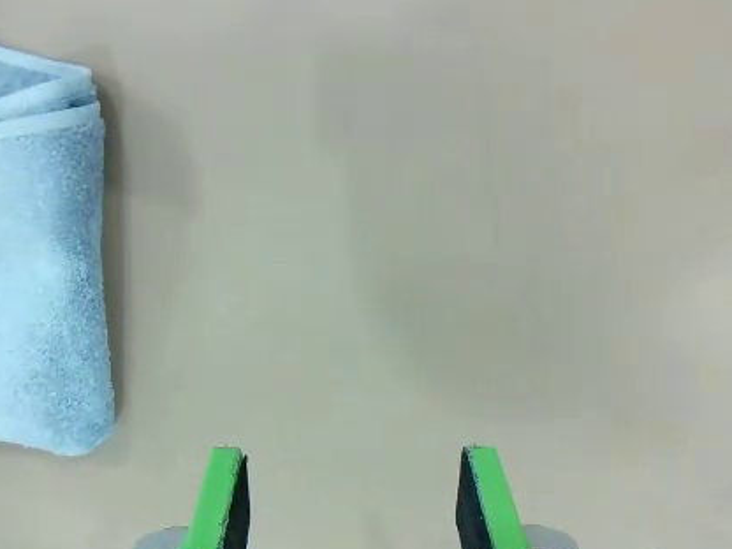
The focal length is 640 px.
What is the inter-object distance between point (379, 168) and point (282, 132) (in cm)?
4.5

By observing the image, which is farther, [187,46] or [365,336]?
[365,336]

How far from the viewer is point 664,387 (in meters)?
0.300

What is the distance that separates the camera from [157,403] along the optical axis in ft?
0.995

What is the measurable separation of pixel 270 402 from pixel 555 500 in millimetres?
159

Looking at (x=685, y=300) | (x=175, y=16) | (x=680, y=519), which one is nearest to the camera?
(x=175, y=16)

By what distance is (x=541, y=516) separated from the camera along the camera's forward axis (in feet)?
1.036

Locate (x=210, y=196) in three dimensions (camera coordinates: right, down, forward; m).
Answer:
(-0.070, -0.036, 0.280)

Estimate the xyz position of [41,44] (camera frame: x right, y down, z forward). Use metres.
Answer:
(-0.153, -0.112, 0.264)

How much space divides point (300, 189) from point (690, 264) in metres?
0.190

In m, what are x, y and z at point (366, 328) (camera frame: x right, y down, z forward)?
(0.001, 0.025, 0.294)

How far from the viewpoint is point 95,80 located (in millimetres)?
269

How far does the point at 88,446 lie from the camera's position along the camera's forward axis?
29.0 centimetres

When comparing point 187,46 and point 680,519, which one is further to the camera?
point 680,519

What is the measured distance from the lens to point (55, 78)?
0.874 ft

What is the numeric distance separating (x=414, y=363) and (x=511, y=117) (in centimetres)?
12.1

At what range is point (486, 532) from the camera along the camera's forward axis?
0.114m

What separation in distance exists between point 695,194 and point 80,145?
28.5 centimetres

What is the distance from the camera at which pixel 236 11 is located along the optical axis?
0.861 ft

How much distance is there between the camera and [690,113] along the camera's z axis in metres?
0.270

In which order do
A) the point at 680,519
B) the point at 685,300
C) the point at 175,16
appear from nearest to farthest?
the point at 175,16 < the point at 685,300 < the point at 680,519

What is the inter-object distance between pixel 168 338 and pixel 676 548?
0.309 m
